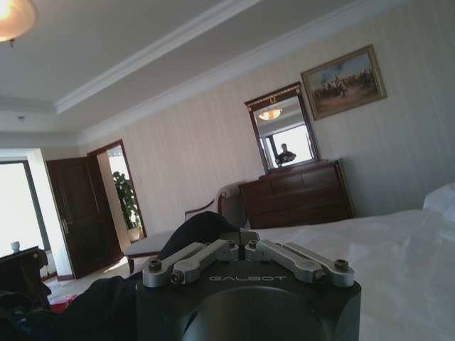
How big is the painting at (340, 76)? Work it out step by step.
Actual size ~ 59.4 cm
Edge pixels: (335, 58), (351, 108)
Size in the image = sqrt((351 - 335)**2 + (108 - 58)**2) = 52 px
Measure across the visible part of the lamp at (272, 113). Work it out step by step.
Actual size ~ 27.6 cm
Edge pixels: (259, 117), (281, 112)
Size in the image = sqrt((281 - 259)**2 + (117 - 112)**2) = 23 px
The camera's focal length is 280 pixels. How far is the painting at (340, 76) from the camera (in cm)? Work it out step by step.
Distance = focal length * actual size / size in the image = 280 * 59.4 / 52 = 319.8 cm
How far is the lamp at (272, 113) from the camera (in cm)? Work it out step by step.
Distance = focal length * actual size / size in the image = 280 * 27.6 / 23 = 336.0 cm
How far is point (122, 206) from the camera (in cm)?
538.4
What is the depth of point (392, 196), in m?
3.05
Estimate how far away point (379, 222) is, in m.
1.30
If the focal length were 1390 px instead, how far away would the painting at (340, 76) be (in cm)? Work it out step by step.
Distance = focal length * actual size / size in the image = 1390 * 59.4 / 52 = 1587.8 cm
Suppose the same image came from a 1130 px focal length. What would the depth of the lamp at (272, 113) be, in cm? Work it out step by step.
Distance = focal length * actual size / size in the image = 1130 * 27.6 / 23 = 1356.0 cm
